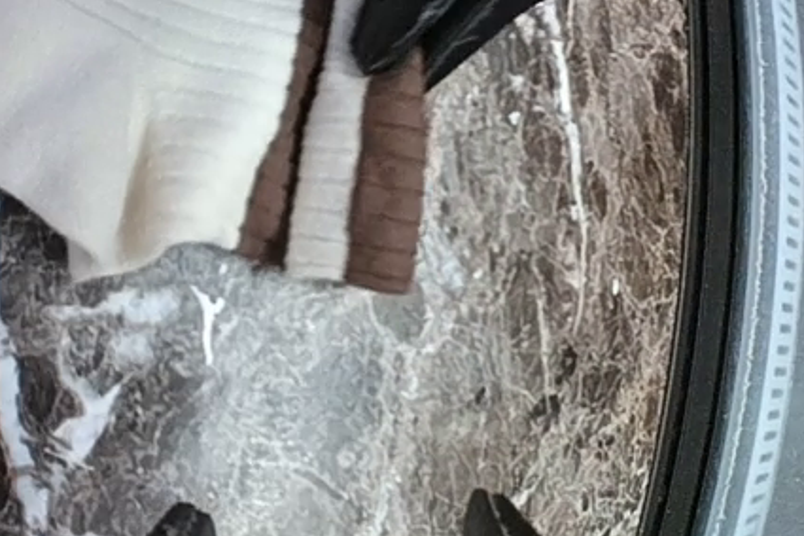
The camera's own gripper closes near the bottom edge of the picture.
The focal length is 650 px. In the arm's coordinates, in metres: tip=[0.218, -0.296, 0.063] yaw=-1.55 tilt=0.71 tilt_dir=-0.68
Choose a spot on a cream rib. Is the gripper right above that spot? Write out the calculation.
Cream rib: pixel (80, 31)
Spot straight below the gripper: (228, 445)
Error right in the image ≈ -0.034 m
Error up in the image ≈ 0.091 m
Image right, in the arm's axes = (cos(yaw), sin(yaw)) = (cos(-1.55), sin(-1.55)) = (0.021, -1.000)
Image up, in the arm's axes = (-sin(yaw), cos(yaw)) = (1.000, 0.021)
Move = error right × image right + error up × image up = -0.034 × (0.021, -1.000) + 0.091 × (1.000, 0.021) = (0.090, 0.036) m
Target = tip + move = (0.218, -0.296) + (0.090, 0.036) = (0.308, -0.260) m
Length of the move = √(0.090² + 0.036²) = 0.097 m
Lined up (within 0.02 m)? 0.097 ≥ 0.02, so no
